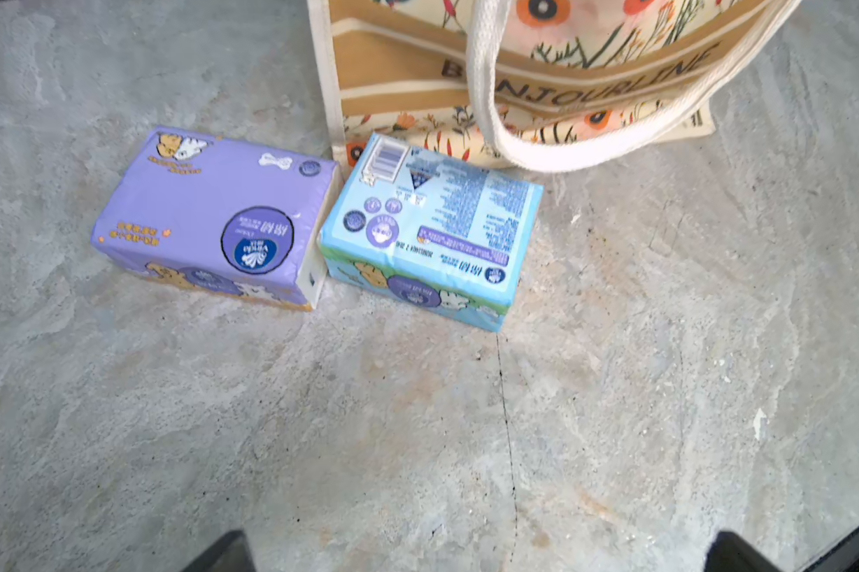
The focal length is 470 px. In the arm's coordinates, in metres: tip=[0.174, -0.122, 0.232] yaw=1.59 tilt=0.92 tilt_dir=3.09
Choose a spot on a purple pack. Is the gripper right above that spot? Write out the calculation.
Purple pack: pixel (211, 217)
Where the gripper would land: (444, 528)
Error right in the image ≈ -0.163 m
Error up in the image ≈ 0.176 m
Image right, in the arm's axes = (cos(yaw), sin(yaw)) = (cos(1.59), sin(1.59)) = (-0.019, 1.000)
Image up, in the arm's axes = (-sin(yaw), cos(yaw)) = (-1.000, -0.019)
Move = error right · image right + error up · image up = -0.163 · (-0.019, 1.000) + 0.176 · (-1.000, -0.019) = (-0.173, -0.166) m
New position = tip + move = (0.174, -0.122) + (-0.173, -0.166) = (0.001, -0.288) m
Distance to move = √((-0.173)² + (-0.166)²) = 0.240 m
Lined up (within 0.02 m)? 0.240 ≥ 0.02, so no
